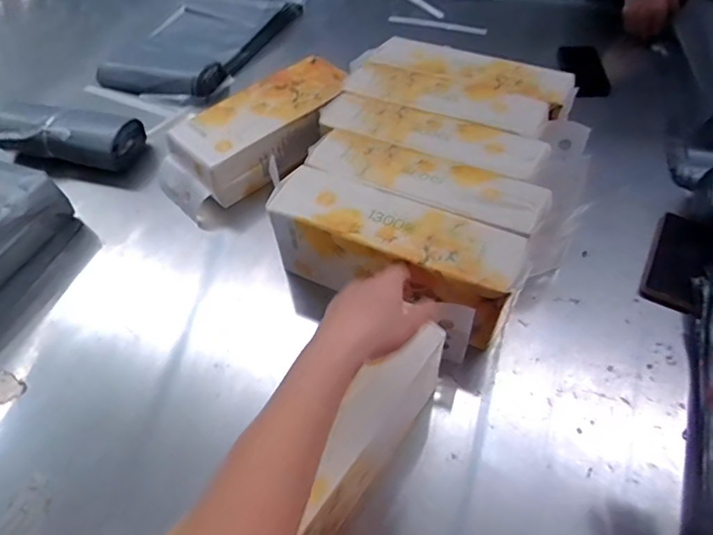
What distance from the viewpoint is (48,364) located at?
649mm

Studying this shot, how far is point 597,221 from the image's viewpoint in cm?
74.3

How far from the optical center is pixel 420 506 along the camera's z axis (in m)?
0.523

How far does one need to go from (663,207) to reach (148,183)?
2.750 ft

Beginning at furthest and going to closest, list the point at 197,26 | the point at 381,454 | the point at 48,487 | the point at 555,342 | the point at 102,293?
the point at 197,26 > the point at 102,293 > the point at 555,342 > the point at 48,487 > the point at 381,454

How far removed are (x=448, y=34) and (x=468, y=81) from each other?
434 mm

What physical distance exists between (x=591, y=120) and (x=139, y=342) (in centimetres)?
85.5

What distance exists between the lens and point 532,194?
24.30 inches

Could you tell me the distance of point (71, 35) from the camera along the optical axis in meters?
1.212

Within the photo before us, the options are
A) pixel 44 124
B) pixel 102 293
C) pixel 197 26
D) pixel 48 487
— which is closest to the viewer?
pixel 48 487

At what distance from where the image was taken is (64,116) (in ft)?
2.843

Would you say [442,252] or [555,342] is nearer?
[442,252]

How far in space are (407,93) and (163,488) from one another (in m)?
0.608

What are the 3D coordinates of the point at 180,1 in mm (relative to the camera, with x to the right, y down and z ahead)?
(-417, -631, 1204)

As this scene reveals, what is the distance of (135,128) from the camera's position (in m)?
0.877

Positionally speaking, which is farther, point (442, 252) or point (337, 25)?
point (337, 25)

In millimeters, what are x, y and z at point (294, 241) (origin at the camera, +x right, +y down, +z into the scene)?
(-81, -34, 655)

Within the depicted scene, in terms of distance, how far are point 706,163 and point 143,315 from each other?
904 millimetres

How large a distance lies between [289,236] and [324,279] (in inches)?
3.17

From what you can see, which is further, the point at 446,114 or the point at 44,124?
the point at 44,124

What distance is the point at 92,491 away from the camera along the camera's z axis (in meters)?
0.550

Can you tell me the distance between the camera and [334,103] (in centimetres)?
74.6

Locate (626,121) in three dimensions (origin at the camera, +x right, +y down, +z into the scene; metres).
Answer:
(0.489, -0.263, 0.904)
